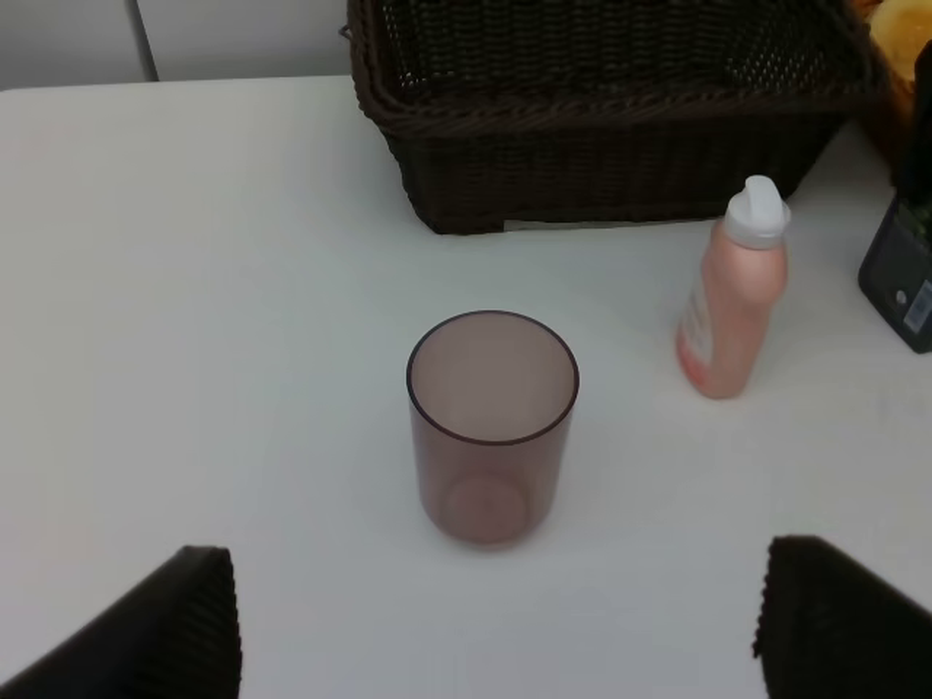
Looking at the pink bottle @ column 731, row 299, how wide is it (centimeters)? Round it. 4
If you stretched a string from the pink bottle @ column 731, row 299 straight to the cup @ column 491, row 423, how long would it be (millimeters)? 129
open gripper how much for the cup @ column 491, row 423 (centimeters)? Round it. 6
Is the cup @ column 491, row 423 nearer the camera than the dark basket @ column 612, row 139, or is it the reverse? cup
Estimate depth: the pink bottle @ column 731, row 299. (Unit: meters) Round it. 0.42
